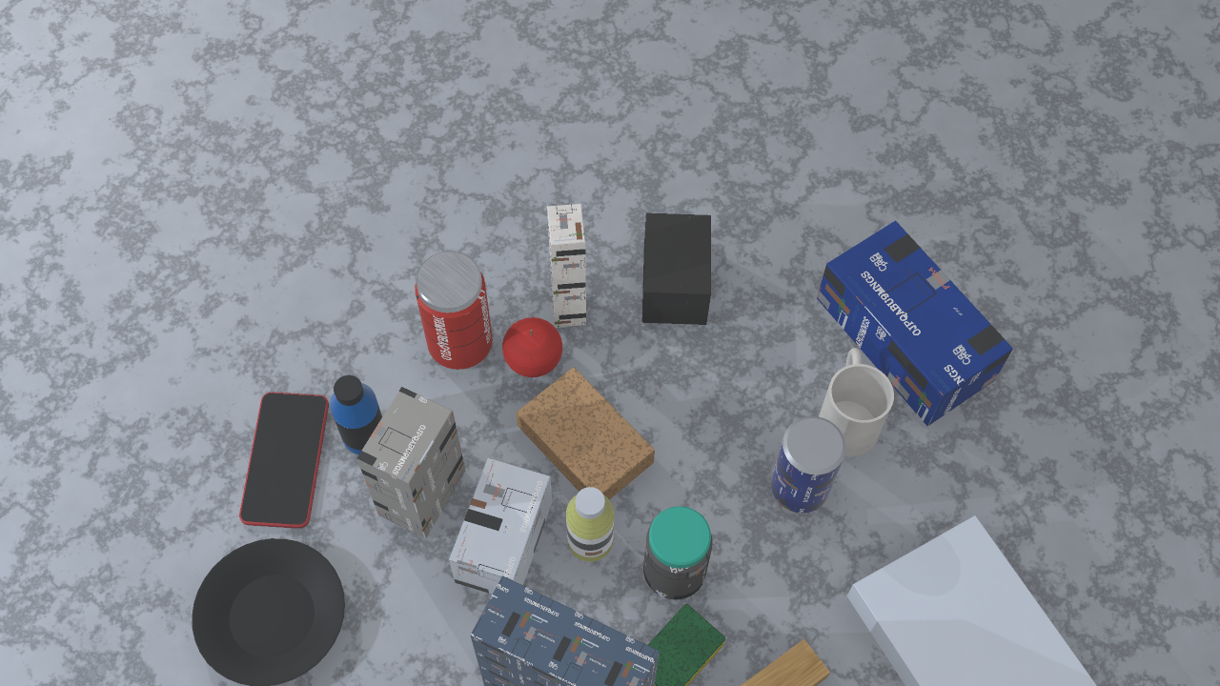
Tell me the distance from the camera to the point at (1059, 635). Answer in metres.
Answer: 1.48
What distance is the can at pixel (807, 464) from the camera at? Answer in metres.
Answer: 1.48
From the mug at pixel (859, 402), how far is the box at pixel (567, 264)? Answer in metres.
Answer: 0.37
Find the distance between the point at (253, 553) and the camera. Answer in metres.
Answer: 1.54
